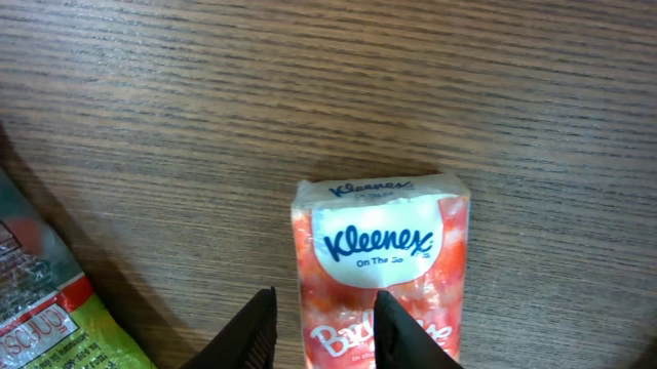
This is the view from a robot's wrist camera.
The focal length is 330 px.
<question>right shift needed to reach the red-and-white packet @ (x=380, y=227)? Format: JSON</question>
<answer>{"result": true}</answer>
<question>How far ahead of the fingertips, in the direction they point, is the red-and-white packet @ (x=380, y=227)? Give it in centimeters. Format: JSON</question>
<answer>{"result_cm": 0.7}</answer>
